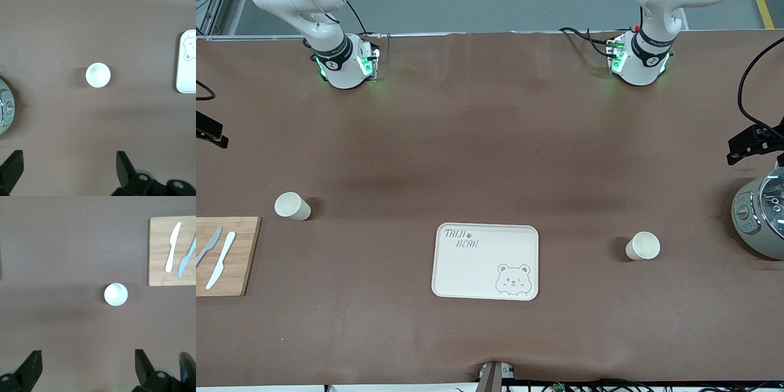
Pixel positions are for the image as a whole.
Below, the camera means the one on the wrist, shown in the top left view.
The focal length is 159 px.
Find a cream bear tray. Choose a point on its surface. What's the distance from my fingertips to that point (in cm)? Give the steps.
Where the fingertips would meet: pixel (69, 159), depth ≈ 16.4 cm
Cream bear tray: pixel (194, 69), depth ≈ 56.8 cm
Ahead = object depth - fingertip depth = 56.8 - 16.4 = 40.4 cm
Right of the fingertips ≈ 42.5 cm
Down from the fingertips ≈ -17.1 cm
Total distance = sqrt(ahead^2 + right^2 + down^2) = sqrt(40.4^2 + 42.5^2 + (-17.1)^2) = 61.1 cm
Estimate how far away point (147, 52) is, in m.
0.564
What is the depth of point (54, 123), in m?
0.604
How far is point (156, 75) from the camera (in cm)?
57.6
